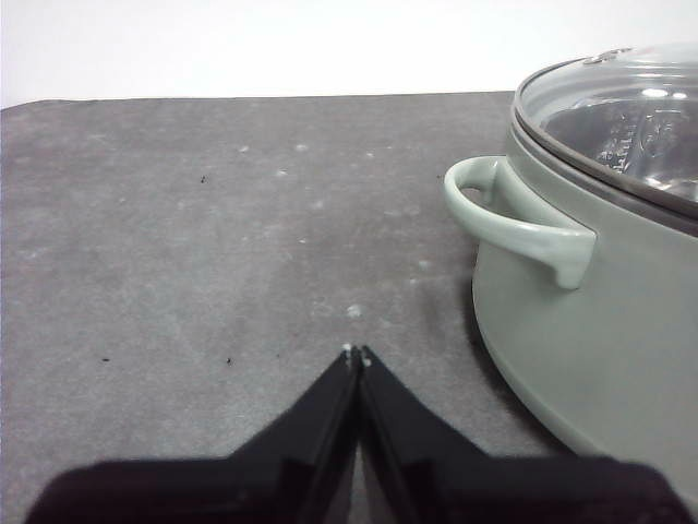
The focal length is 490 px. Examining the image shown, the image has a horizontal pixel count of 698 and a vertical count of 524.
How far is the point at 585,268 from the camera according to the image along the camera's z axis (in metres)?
0.180

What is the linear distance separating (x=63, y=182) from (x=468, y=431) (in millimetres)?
464

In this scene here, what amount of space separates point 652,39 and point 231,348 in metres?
0.777

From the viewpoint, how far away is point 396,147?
57.3cm

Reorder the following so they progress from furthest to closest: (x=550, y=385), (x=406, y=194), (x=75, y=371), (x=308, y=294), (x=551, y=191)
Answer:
(x=406, y=194) > (x=308, y=294) > (x=75, y=371) > (x=550, y=385) > (x=551, y=191)

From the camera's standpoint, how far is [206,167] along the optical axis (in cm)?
53.1

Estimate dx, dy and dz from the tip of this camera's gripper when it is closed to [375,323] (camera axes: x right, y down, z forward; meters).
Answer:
(0.012, 0.013, 0.189)

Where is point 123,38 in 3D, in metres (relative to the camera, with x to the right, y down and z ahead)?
(-0.328, -0.315, 0.700)

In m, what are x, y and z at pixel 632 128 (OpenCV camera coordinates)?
(0.171, -0.084, 0.310)

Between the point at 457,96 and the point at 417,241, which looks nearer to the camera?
the point at 417,241

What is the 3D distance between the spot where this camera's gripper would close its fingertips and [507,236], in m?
0.081

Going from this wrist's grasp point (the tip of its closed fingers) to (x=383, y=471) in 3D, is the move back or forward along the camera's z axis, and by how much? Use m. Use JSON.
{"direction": "back", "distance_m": 0.045}

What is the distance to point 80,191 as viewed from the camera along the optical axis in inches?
19.14

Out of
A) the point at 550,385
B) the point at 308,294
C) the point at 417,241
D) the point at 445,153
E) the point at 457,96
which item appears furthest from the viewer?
the point at 457,96

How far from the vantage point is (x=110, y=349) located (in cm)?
30.4

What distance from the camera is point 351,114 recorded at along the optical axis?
676 millimetres

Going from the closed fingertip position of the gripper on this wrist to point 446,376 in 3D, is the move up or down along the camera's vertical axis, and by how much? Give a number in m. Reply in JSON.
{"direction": "down", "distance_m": 0.038}

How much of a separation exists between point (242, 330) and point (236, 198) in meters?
0.190

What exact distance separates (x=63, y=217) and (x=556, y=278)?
0.426 m

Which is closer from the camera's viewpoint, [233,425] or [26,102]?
[233,425]

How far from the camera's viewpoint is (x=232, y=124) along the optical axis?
2.110 feet

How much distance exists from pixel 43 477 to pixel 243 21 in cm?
63.5

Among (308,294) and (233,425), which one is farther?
(308,294)

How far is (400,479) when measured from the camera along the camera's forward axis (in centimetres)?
7.2

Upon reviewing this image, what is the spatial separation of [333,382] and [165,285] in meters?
0.285

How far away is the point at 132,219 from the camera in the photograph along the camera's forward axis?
1.437 feet

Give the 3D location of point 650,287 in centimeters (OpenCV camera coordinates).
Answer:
(9.7, 0.8, 16.5)
